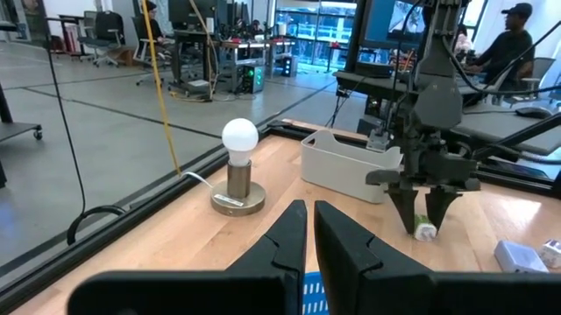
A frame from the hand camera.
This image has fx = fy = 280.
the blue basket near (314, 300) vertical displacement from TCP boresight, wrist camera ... Down by 19.4 centimeters
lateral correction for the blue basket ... Right
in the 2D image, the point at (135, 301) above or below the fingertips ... Below
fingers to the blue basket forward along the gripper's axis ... 14.1 centimeters
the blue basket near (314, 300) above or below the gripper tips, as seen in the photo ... Below
